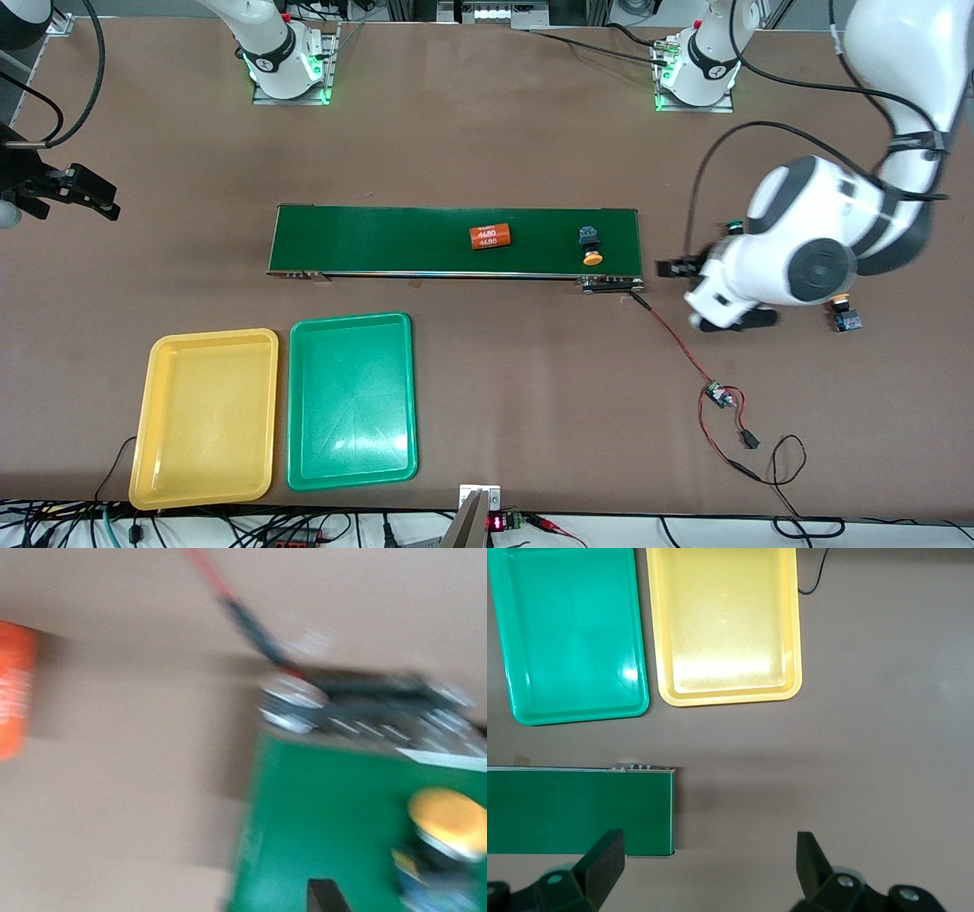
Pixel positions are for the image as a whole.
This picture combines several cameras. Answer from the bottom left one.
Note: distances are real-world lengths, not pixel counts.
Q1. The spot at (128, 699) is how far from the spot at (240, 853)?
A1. roughly 12.5 centimeters

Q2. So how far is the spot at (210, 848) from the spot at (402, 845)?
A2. About 15.2 centimeters, straight-line.

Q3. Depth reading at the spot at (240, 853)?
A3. Looks like 35.5 centimeters.

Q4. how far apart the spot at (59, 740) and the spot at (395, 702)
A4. That's roughly 22.5 centimeters.

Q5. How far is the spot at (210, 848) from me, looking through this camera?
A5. Close to 43.7 centimeters.

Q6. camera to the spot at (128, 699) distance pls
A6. About 36.4 centimeters from the camera.

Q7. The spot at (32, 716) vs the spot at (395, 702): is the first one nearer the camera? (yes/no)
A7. no

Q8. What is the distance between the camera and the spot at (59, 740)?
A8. Depth: 37.8 centimeters.

